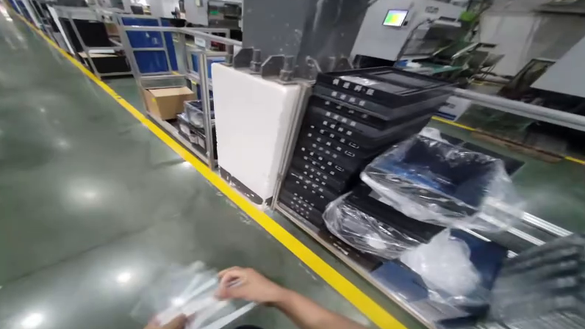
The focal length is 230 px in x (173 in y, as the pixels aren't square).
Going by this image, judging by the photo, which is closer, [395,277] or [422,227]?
[422,227]

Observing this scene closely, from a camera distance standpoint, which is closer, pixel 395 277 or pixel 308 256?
pixel 395 277

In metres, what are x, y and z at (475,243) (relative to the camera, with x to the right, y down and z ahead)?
(0.984, 0.579, 1.372)

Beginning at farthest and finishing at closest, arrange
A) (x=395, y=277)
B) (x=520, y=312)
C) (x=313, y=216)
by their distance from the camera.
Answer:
(x=313, y=216)
(x=395, y=277)
(x=520, y=312)

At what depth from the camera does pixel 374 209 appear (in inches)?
40.37

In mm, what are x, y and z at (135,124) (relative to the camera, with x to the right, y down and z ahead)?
(-1781, -595, 2429)

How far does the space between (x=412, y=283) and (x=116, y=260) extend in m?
1.578

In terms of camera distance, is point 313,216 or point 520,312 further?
point 313,216

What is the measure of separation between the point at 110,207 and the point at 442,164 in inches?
75.81

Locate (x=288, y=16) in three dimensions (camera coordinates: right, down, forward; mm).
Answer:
(-25, -763, 953)

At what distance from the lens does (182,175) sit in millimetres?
1876

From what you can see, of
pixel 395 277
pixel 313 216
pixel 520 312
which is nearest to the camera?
pixel 520 312

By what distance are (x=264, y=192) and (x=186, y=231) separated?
2.019 feet

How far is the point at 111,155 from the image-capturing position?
5.782 feet

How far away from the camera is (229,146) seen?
5.123 feet

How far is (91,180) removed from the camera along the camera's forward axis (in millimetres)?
1456

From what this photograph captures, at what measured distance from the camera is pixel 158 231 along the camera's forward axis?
4.411ft

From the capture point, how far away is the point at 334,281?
134.6 cm

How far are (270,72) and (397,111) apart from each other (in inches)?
22.80

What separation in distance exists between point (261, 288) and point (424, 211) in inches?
26.64

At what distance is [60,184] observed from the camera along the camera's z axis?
4.475ft

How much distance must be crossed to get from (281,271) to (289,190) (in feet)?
2.077

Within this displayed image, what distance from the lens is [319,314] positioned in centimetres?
36.4
